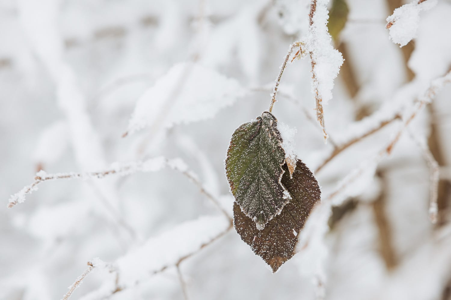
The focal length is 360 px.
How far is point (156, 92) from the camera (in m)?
0.24
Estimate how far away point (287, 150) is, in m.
0.17
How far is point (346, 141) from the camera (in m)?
0.30
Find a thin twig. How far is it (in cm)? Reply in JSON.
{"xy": [119, 171], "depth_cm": 22.6}
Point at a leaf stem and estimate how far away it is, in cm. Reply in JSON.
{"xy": [281, 73], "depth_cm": 17.1}
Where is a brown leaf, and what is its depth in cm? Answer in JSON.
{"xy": [283, 222], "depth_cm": 18.2}
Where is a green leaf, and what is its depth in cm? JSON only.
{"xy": [257, 169], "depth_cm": 18.0}
